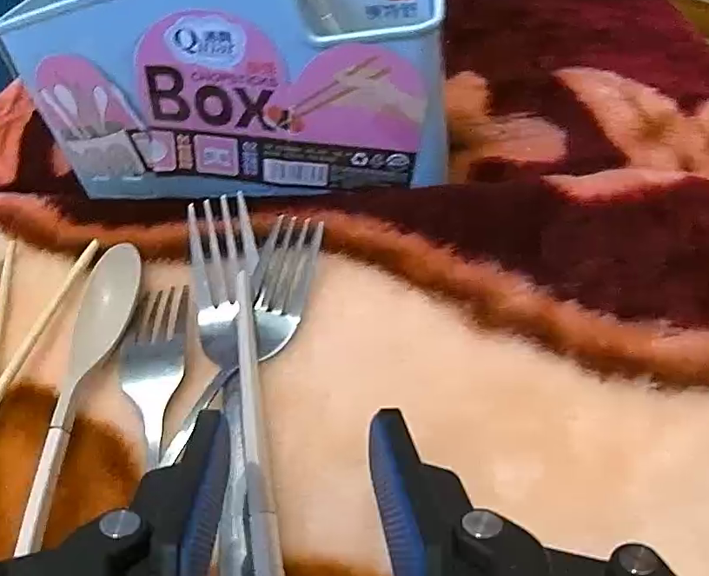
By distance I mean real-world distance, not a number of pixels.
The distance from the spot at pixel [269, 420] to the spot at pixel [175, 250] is 3.5 inches.
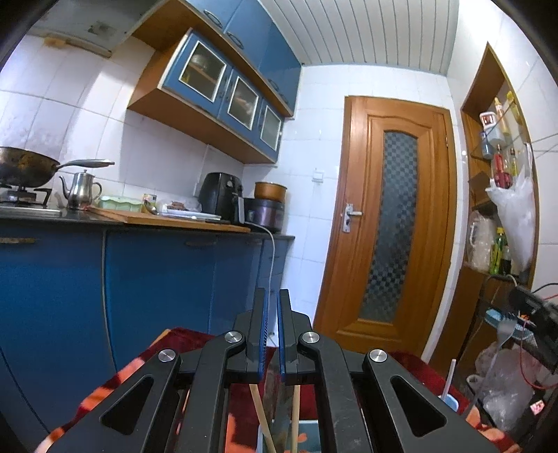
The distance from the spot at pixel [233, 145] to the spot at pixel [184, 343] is 49.5 inches.
